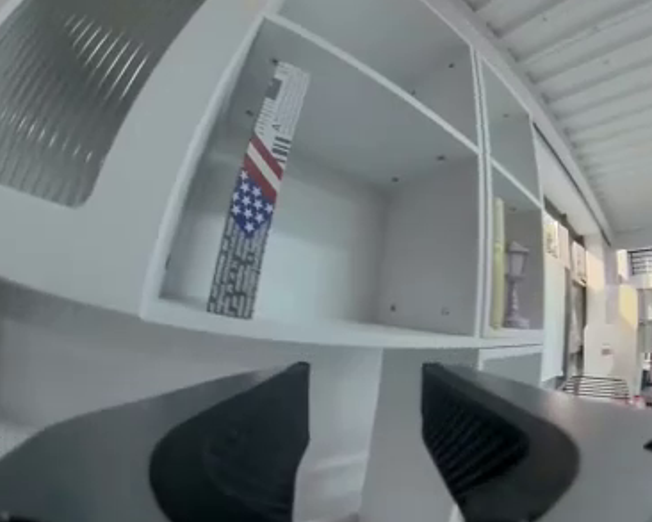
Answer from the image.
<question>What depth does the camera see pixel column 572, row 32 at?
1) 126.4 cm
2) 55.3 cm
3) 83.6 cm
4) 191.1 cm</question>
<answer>3)</answer>
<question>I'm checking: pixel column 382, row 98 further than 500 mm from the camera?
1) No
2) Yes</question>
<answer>1)</answer>
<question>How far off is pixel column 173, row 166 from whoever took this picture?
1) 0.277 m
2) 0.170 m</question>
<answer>2)</answer>
